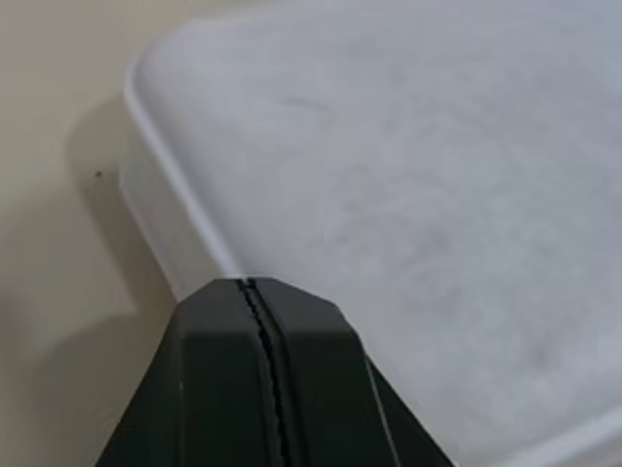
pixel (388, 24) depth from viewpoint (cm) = 14.4
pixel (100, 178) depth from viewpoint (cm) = 15.4
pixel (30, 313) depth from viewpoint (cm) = 13.4
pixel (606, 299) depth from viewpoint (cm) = 11.9
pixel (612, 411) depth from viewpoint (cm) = 11.3
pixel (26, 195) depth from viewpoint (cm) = 15.0
